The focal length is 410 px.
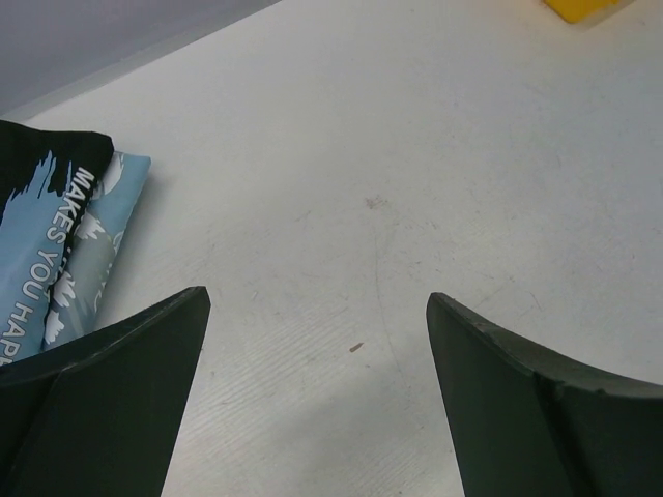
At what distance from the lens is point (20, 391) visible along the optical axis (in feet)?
0.203

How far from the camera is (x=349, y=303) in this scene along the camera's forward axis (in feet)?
1.113

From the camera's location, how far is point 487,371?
0.301 ft

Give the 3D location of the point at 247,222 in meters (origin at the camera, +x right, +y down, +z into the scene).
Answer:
(-0.073, -0.027, 0.360)

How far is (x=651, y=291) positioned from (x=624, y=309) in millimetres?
31

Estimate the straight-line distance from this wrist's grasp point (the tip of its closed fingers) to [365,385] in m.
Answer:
0.192

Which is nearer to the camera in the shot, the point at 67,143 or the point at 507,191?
the point at 67,143

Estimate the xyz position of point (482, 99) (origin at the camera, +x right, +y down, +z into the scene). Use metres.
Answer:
(0.155, -0.155, 0.410)

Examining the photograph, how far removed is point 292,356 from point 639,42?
49.6 cm

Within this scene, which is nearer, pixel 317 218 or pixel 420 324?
pixel 420 324

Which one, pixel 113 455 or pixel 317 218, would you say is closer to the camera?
pixel 113 455

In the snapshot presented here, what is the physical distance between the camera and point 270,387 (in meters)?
0.316

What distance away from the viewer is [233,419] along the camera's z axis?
1.009 ft

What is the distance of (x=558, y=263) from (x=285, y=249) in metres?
0.240

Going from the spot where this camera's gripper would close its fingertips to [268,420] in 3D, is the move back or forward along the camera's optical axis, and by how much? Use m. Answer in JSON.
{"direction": "forward", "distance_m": 0.159}

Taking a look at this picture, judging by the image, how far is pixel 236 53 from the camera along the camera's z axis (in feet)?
1.386

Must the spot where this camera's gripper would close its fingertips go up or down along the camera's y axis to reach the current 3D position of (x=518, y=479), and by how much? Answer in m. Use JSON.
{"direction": "down", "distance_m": 0.026}

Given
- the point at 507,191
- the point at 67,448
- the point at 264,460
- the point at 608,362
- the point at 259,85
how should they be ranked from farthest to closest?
1. the point at 259,85
2. the point at 507,191
3. the point at 608,362
4. the point at 264,460
5. the point at 67,448

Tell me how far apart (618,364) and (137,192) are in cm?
41.6

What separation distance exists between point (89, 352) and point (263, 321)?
0.814ft

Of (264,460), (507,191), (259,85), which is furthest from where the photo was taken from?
(259,85)

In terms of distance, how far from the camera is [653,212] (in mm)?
373

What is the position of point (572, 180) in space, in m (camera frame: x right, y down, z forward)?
(0.230, -0.069, 0.382)

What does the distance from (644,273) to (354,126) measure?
0.292 metres

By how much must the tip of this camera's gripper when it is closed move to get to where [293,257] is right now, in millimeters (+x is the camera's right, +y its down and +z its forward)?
(-26, -14, 202)

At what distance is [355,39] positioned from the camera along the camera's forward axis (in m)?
0.432

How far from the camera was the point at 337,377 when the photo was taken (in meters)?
0.320
